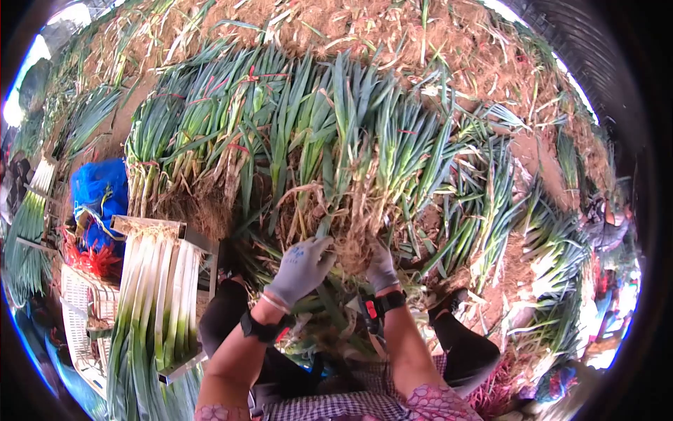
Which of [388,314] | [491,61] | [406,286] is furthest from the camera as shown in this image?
[491,61]

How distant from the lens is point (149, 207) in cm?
63.6

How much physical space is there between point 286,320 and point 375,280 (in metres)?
0.213

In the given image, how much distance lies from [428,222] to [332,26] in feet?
3.666

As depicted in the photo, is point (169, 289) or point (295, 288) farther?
point (169, 289)

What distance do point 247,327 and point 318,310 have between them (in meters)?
0.325

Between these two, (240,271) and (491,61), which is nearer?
(240,271)

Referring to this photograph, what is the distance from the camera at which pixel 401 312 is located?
0.368 metres

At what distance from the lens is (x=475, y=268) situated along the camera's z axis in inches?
28.78

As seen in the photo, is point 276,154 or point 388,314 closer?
point 388,314

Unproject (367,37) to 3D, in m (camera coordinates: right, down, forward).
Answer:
(0.259, -0.943, 0.950)

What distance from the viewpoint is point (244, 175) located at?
2.404 ft

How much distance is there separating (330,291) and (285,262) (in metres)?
0.305

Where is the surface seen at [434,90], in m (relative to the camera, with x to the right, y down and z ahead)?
(0.686, -0.688, 1.062)

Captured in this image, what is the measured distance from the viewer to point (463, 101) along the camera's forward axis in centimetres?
108.5

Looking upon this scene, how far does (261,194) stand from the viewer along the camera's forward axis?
0.771m

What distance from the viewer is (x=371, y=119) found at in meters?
0.791

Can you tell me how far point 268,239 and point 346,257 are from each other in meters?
0.376

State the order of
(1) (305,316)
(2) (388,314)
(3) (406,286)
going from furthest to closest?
(3) (406,286) → (1) (305,316) → (2) (388,314)

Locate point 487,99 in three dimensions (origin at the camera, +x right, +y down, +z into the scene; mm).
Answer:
(1202, -744, 1084)

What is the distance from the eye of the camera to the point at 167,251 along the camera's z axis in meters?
0.438

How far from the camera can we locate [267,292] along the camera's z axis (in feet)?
1.009

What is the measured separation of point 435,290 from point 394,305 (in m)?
0.450
